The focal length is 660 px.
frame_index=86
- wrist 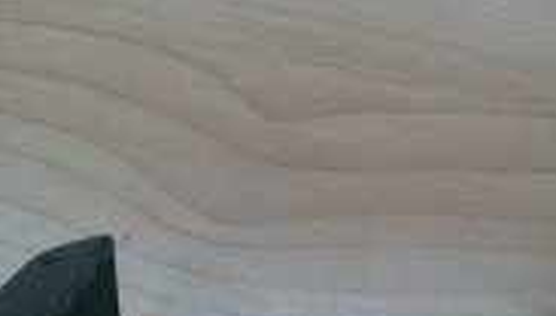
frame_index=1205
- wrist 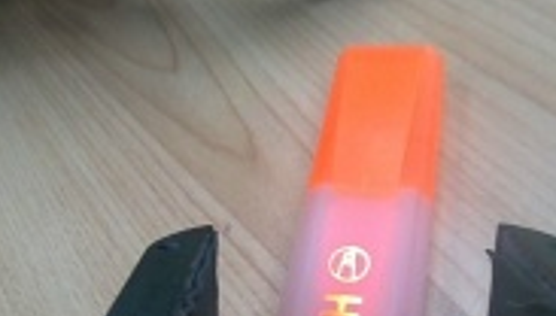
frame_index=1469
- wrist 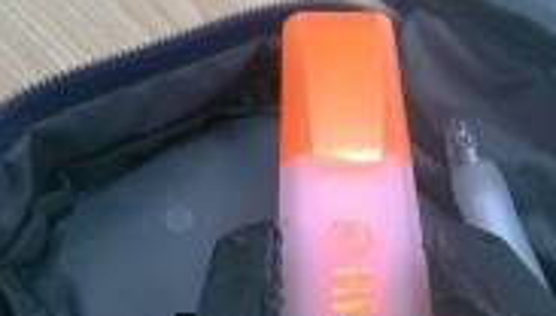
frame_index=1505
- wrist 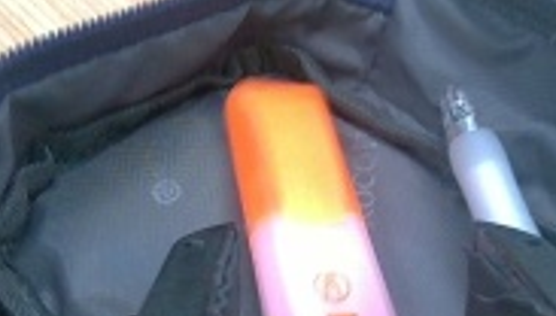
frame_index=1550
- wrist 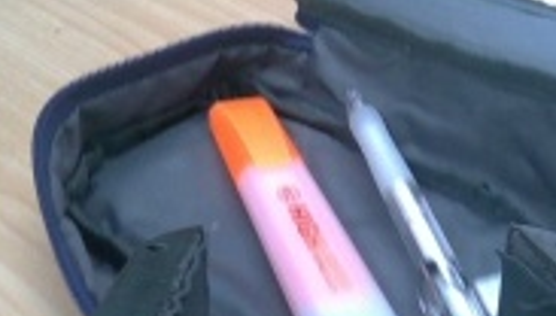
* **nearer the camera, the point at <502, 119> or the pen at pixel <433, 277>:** the pen at pixel <433, 277>
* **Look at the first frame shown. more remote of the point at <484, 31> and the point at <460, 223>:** the point at <484, 31>
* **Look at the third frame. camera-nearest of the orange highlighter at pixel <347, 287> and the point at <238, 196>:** the orange highlighter at pixel <347, 287>
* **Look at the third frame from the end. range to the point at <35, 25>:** 23.4 centimeters
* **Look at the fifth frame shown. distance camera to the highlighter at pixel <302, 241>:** 19.4 centimeters
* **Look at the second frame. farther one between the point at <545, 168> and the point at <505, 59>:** the point at <505, 59>
